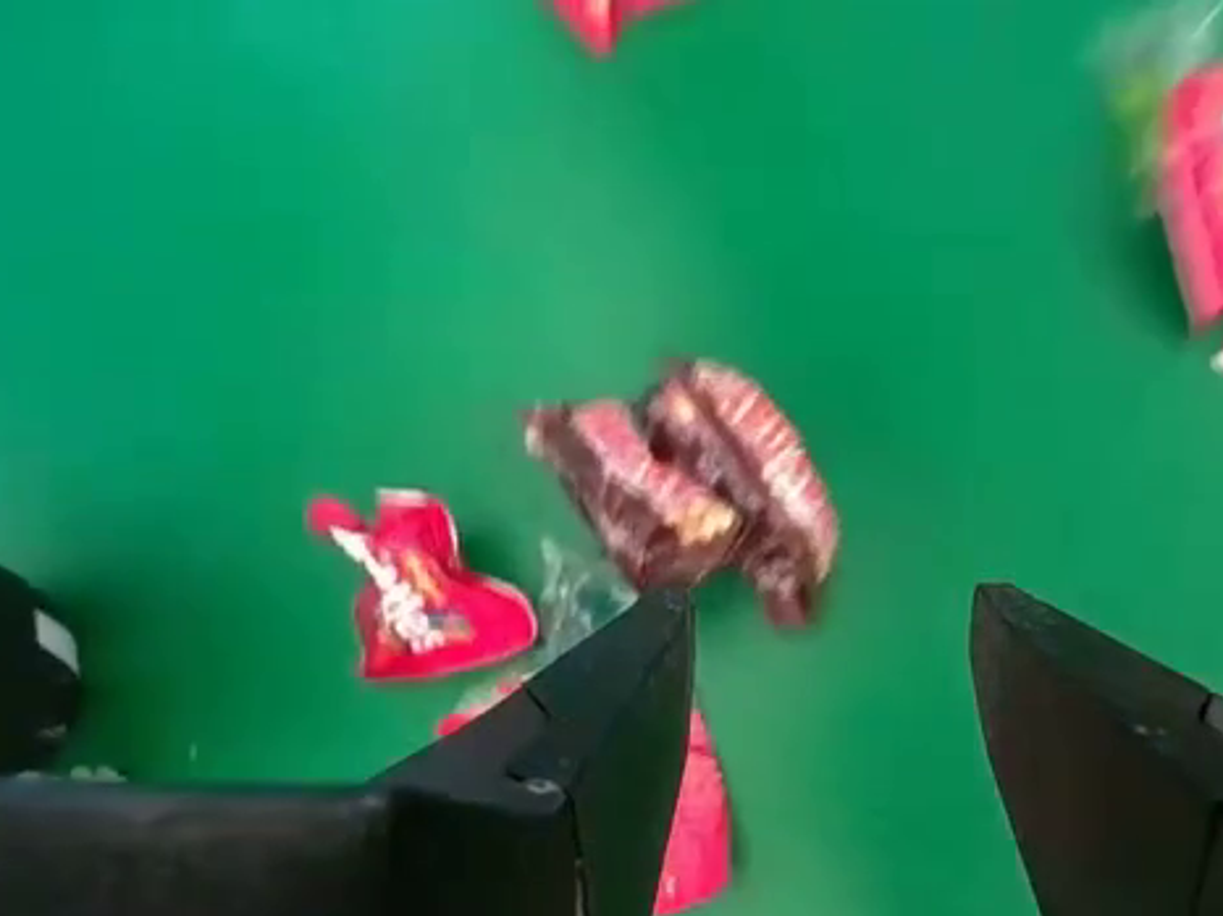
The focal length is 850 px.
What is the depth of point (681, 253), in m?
0.305
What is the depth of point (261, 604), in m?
0.294
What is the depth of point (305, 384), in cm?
31.5
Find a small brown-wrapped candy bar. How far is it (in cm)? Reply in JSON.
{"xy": [665, 526], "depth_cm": 24.7}
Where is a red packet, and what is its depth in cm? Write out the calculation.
Position in the image: (444, 620)
Endpoints: (395, 491), (457, 670)
Apparent size = √((457 − 395)² + (670 − 491)²) = 189 px
Real size ≈ 6.0 cm
Distance from the camera = focal length × real size / apparent size = 850 × 6.0 / 189 = 27.0 cm
